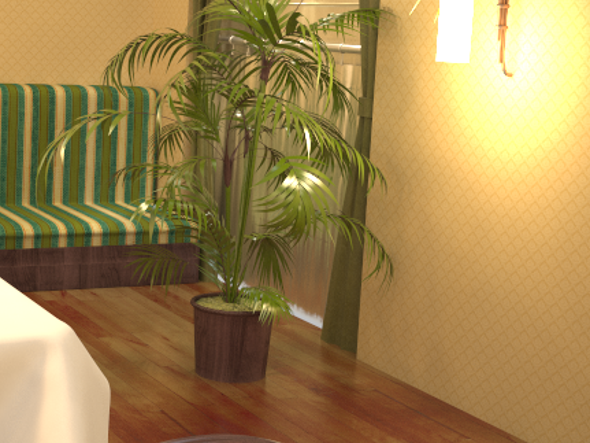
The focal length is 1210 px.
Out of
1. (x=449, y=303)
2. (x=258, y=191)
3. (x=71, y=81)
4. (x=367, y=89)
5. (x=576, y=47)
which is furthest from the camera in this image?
(x=71, y=81)

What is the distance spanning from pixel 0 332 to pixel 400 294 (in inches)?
109

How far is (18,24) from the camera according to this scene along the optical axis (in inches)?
265

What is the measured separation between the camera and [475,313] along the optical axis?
4.69 metres

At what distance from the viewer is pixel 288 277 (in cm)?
622

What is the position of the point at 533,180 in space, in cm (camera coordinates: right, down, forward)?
(83, -15, 439)

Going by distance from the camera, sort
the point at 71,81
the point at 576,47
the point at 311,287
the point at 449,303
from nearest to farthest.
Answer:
the point at 576,47 < the point at 449,303 < the point at 311,287 < the point at 71,81

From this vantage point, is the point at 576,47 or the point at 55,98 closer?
the point at 576,47

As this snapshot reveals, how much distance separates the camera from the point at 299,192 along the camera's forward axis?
4.65 m

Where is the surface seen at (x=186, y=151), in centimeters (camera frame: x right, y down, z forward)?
(-61, -40, 688)

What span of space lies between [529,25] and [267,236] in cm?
148

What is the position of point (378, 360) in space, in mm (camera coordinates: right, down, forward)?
(346, 582, 5245)

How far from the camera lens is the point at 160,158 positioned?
23.3 ft

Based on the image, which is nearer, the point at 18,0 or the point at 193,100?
the point at 193,100

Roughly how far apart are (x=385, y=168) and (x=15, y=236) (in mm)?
2041

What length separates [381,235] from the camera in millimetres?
5198

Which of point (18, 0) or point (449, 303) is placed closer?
point (449, 303)

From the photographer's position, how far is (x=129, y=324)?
568 cm

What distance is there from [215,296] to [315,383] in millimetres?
547

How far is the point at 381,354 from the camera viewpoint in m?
5.23

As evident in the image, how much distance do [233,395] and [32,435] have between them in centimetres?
231

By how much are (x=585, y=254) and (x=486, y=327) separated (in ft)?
1.92

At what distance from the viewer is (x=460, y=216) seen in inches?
187
